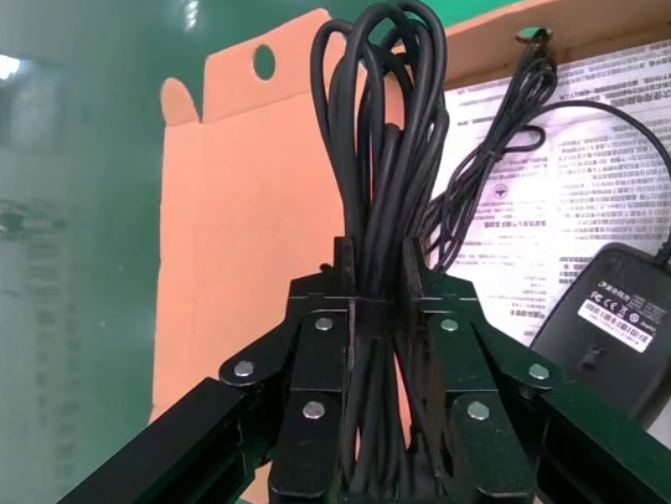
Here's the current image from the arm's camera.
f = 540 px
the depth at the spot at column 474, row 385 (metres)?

0.099 m

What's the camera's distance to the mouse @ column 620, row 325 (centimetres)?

21.6 cm

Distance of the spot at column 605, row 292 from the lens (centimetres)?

22.4 cm

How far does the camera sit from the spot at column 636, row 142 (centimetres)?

23.4 cm

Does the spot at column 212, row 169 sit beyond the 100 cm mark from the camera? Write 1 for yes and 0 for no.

0

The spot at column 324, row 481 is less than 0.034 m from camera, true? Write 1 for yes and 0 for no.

0

